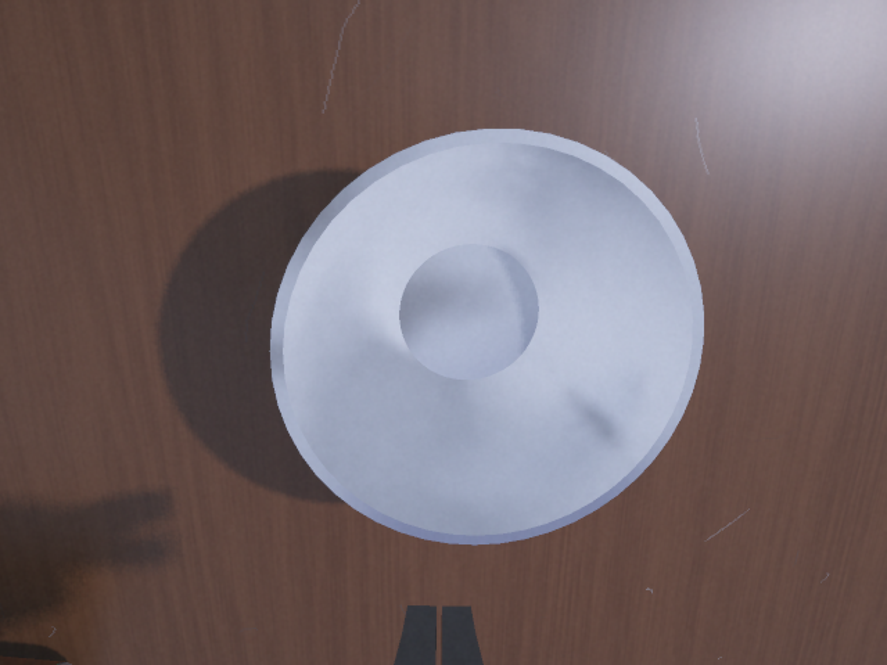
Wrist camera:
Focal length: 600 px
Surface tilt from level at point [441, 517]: 65 deg
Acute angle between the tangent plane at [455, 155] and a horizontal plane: 64 deg
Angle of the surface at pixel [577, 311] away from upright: 39 deg
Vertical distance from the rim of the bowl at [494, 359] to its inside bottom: 0.038 m
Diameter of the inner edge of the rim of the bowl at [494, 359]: 0.096 m
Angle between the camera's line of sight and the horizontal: 72 deg
